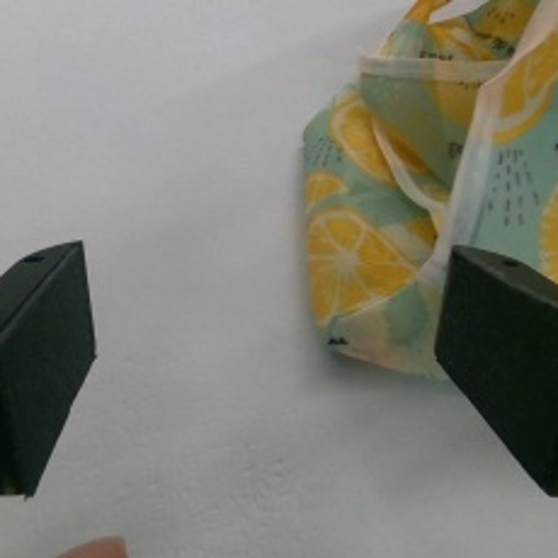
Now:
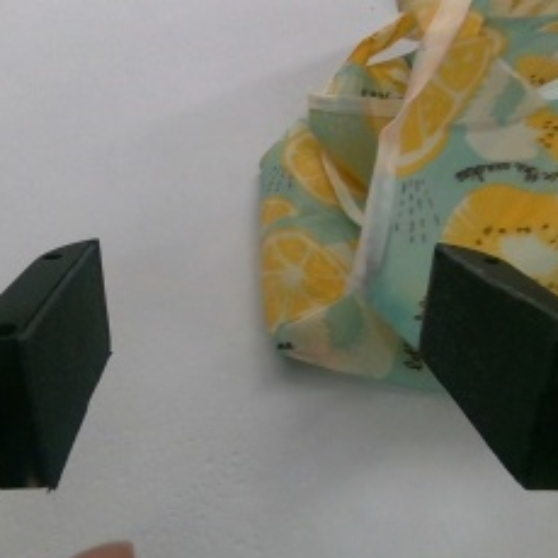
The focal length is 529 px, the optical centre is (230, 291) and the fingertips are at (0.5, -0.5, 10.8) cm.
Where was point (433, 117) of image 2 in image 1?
[539, 74]
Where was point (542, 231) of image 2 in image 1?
out of view
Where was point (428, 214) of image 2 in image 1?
[526, 191]
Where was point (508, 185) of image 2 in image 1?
out of view
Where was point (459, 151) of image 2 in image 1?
out of view
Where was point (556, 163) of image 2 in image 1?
out of view
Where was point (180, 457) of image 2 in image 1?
[218, 463]
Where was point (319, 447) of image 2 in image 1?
[375, 455]
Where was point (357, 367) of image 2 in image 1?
[419, 367]
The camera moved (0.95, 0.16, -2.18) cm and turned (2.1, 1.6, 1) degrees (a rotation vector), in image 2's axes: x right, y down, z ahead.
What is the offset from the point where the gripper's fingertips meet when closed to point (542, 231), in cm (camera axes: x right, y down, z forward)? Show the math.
Match in image 1: out of view, so can't triangulate
Estimated depth ≈ 14.7 cm
Right of the camera = (x − centre x) × depth ÷ focal length = (542 − 230) × 14.7 ÷ 529 = 8.7 cm
Down from the camera = (y − centre y) × depth ÷ focal length = (231 − 291) × 14.7 ÷ 529 = -1.7 cm
Offset = (right, down, depth) − fingertips = (8.7, -1.7, 14.7) − (0.5, -0.5, 10.8) = (8.2, -1.2, 3.9) cm
Between the fingers? no
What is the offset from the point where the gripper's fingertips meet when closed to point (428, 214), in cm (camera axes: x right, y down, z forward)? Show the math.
Match in image 1: (526, 191)
Lens distortion: small
Without the rotation = (526, 191) rotated by (-2.1, -1.6, -1) degrees = (504, 207)
Shift in x = 504 − 428 = 76 px
Pixels from centre = 504 − 230 = 274 px
Depth = (focal length × move right − pixels from centre × move ahead) ÷ shift = (529 × 0.95 − 274 × (-2.18)) ÷ 76 = (502.55 − (-597.32)) ÷ 76 = 1099.87 ÷ 76 = 14.5 cm
Right of the camera = (x − centre x) × depth ÷ focal length = (428 − 230) × 14.5 ÷ 529 = 5.4 cm
Down from the camera = (y − centre y) × depth ÷ focal length = (214 − 291) × 14.5 ÷ 529 = -2.1 cm
Offset = (right, down, depth) − fingertips = (5.4, -2.1, 14.5) − (0.5, -0.5, 10.8) = (4.9, -1.6, 3.7) cm
Between the fingers? no
